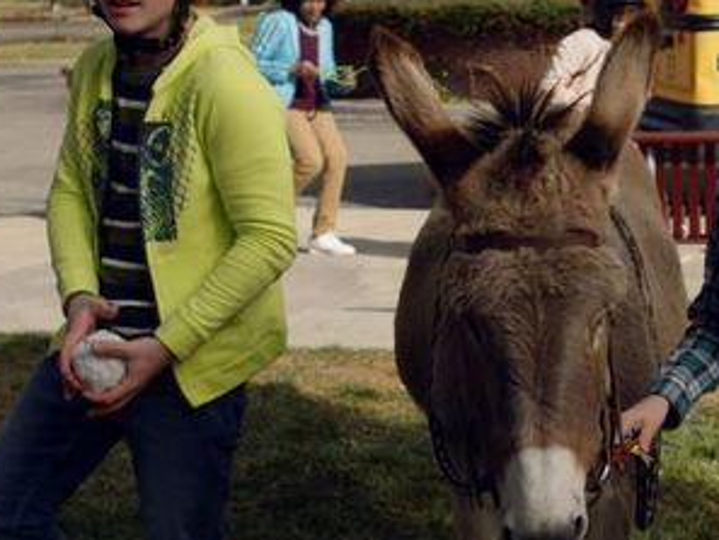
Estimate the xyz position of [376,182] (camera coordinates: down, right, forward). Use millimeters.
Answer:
(-879, 172, 15032)

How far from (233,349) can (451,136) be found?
715 mm

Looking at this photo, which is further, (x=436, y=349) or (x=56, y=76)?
(x=56, y=76)

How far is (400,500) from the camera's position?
588 cm

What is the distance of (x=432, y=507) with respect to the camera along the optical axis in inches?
228

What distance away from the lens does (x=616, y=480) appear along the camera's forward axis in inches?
142

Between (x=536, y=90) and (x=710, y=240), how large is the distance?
577mm

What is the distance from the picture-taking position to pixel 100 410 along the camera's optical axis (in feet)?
10.8

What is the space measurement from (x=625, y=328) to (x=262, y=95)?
102cm

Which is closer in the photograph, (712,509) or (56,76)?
(712,509)

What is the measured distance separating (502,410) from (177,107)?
3.50 feet

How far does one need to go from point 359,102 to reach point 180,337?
69.8 feet

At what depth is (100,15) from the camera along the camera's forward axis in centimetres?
345

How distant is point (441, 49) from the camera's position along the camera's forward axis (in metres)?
22.7

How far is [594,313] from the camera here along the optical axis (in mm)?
2920

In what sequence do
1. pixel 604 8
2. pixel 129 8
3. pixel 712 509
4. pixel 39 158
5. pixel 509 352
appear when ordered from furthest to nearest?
pixel 39 158, pixel 604 8, pixel 712 509, pixel 129 8, pixel 509 352

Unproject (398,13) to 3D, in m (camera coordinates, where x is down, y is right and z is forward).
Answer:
(-4.09, 0.62, 23.66)

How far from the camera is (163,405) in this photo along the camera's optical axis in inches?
132

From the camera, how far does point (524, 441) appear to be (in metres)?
2.75

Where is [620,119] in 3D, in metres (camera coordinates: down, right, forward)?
(-0.31, 0.55, 3.10)

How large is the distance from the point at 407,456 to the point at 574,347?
3597 mm

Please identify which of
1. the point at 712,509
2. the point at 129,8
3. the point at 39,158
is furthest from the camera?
the point at 39,158

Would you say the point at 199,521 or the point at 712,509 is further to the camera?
the point at 712,509
